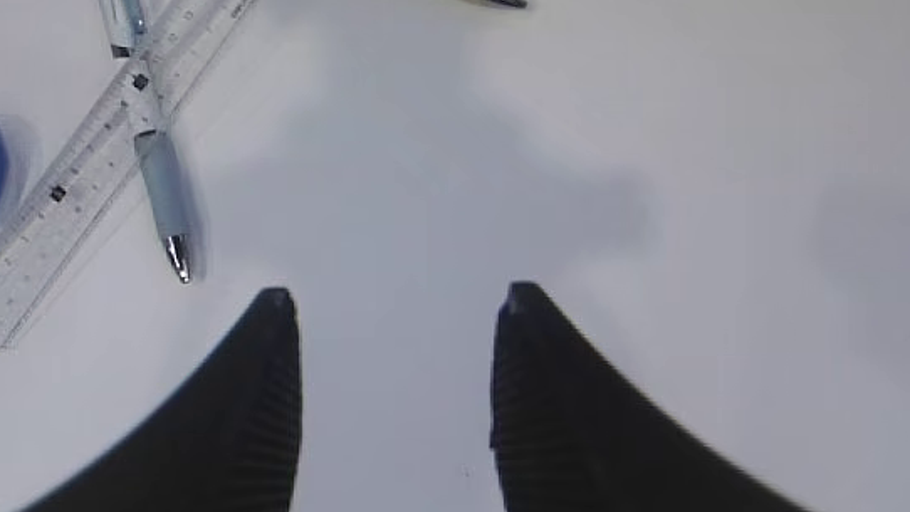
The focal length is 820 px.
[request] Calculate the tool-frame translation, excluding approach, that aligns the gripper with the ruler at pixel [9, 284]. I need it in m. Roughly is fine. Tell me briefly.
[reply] The gripper should go 0.13 m left and 0.10 m down.
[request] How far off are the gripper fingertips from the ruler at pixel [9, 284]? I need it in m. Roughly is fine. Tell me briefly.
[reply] Measured from the fingertips, the ruler is 0.22 m away.
